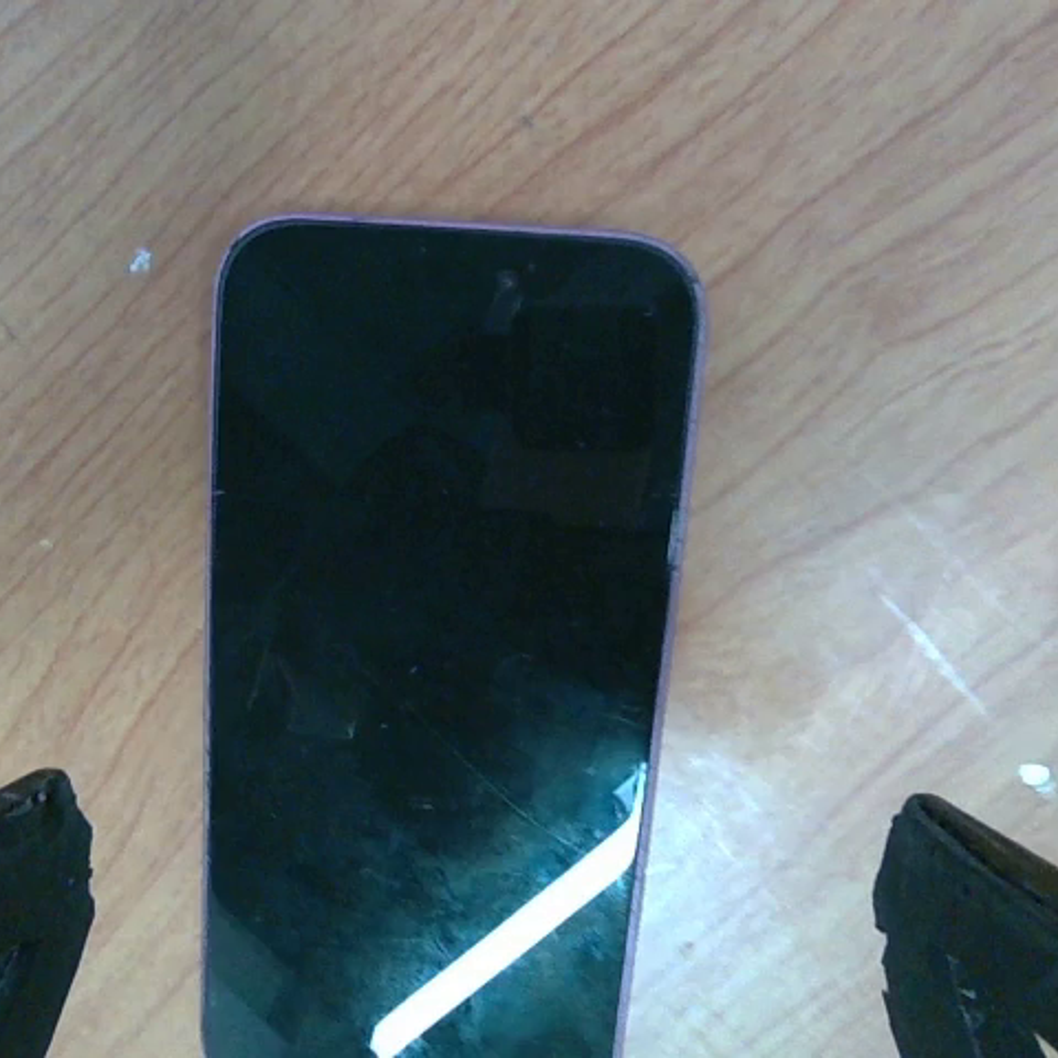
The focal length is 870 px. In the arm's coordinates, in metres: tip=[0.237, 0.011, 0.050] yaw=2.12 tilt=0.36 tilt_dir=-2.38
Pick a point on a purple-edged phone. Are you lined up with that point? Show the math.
Purple-edged phone: pixel (444, 640)
Going straight down, the gripper lands at: (509, 704)
Error right in the picture ≈ -0.010 m
Error up in the picture ≈ 0.009 m
Picture right, in the arm's axes = (cos(yaw), sin(yaw)) = (cos(2.12), sin(2.12)) = (-0.522, 0.853)
Picture up, in the arm's axes = (-sin(yaw), cos(yaw)) = (-0.853, -0.522)
Move = error right × picture right + error up × picture up = -0.010 × (-0.522, 0.853) + 0.009 × (-0.853, -0.522) = (-0.002, -0.013) m
Target = tip + move = (0.237, 0.011) + (-0.002, -0.013) = (0.235, -0.002) m
Length of the move = √((-0.002)² + (-0.013)²) = 0.013 m
Lined up (within 0.02 m)? 0.013 < 0.02, so yes
